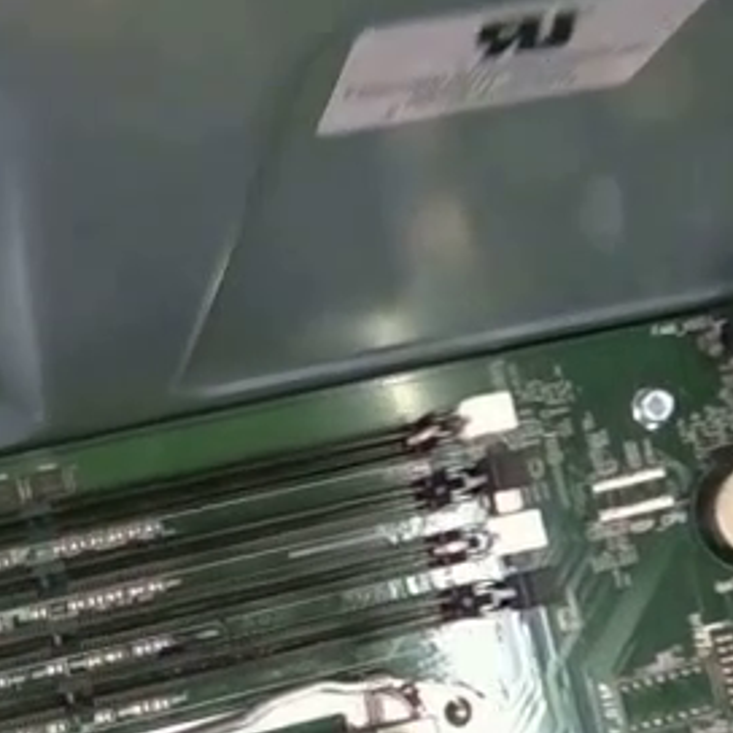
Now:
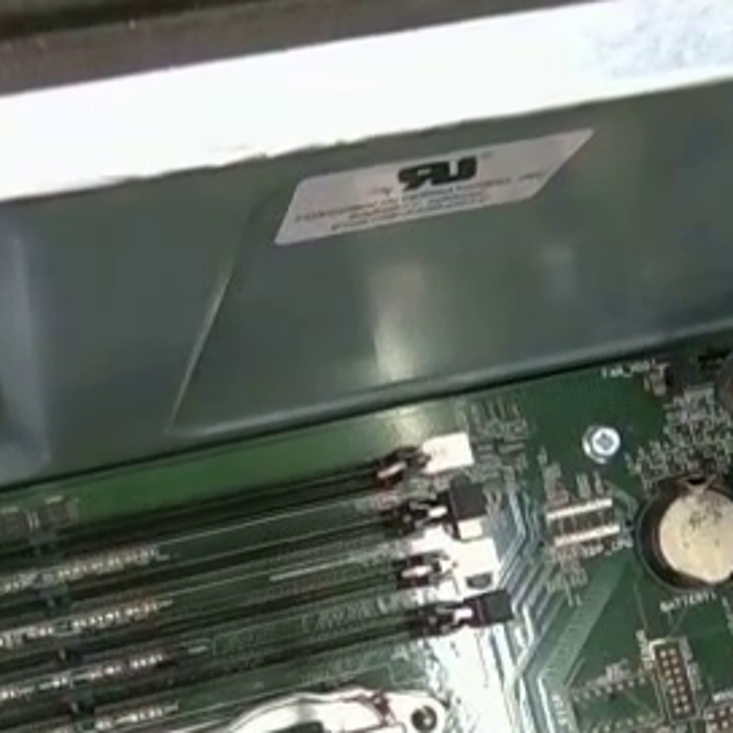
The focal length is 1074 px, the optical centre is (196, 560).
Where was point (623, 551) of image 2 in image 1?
[676, 526]
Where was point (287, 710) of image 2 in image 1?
[306, 701]
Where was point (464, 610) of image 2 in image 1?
[506, 590]
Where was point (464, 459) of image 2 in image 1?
[505, 423]
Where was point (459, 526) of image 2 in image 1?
[497, 498]
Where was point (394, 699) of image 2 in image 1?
[425, 689]
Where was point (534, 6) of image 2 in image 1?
out of view
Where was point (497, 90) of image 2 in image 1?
out of view
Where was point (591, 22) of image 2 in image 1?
out of view
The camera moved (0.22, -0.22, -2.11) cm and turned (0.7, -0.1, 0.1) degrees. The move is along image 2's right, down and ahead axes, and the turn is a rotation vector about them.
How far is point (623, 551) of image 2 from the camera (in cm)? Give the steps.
In image 1: (676, 526)
Lens distortion: small
Corrected for the turn = (676, 526) rotated by (-0.7, 0.1, -0.1) degrees = (678, 538)
Disparity in x = 678 − 623 = 55 px
Pixels from centre = 678 − 196 = 482 px
Depth = (focal length × move right − pixels from centre × move ahead) / disparity = (1074 × 0.22 − 482 × (-2.11)) / 55 = (236.28 − (-1017.02)) / 55 = 1253.3 / 55 = 22.8 cm
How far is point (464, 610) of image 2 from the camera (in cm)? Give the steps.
In image 1: (506, 590)
Lens distortion: small
Corrected for the turn = (506, 590) rotated by (-0.7, 0.1, -0.1) degrees = (508, 603)
Disparity in x = 508 − 464 = 44 px
Pixels from centre = 508 − 196 = 312 px
Depth = (focal length × move right − pixels from centre × move ahead) / disparity = (1074 × 0.22 − 312 × (-2.11)) / 44 = (236.28 − (-658.32)) / 44 = 894.6 / 44 = 20.3 cm
